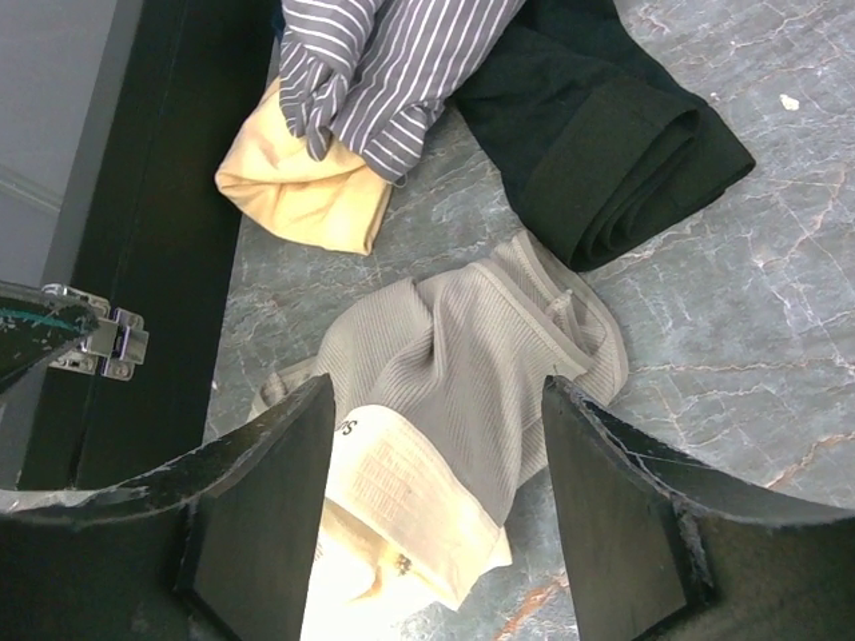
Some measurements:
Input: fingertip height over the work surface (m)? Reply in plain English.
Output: I'd estimate 0.133 m.
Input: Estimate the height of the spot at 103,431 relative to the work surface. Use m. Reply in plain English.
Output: It's 0.068 m up.
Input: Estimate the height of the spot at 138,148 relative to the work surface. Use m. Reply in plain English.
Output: It's 0.083 m up.
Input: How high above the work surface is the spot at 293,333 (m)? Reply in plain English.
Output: Its height is 0.000 m.
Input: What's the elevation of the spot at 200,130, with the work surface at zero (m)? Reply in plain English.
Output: Its height is 0.048 m.
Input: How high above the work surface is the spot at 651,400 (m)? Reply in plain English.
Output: It's 0.000 m up.
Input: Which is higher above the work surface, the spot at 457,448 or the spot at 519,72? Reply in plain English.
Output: The spot at 457,448 is higher.
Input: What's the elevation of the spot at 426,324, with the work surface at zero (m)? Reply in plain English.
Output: Its height is 0.057 m.
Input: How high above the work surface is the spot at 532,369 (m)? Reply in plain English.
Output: It's 0.035 m up.
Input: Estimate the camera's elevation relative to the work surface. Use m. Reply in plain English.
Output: It's 0.276 m up.
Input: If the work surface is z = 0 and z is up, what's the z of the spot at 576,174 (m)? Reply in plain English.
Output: It's 0.041 m up.
